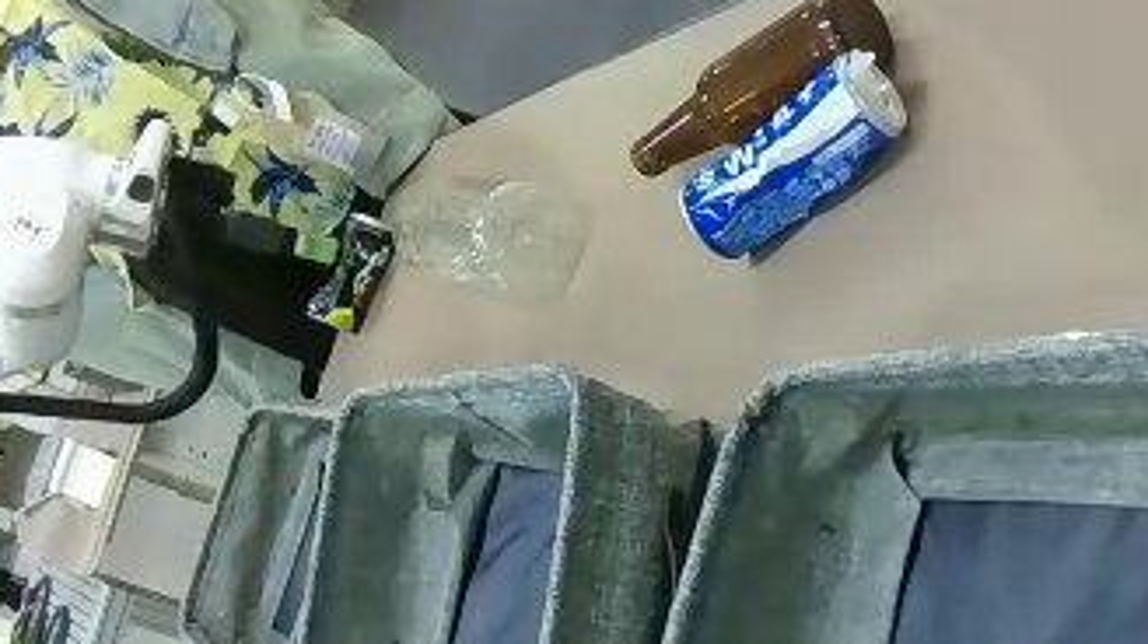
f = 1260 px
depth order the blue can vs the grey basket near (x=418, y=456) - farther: grey basket
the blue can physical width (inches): 2.1
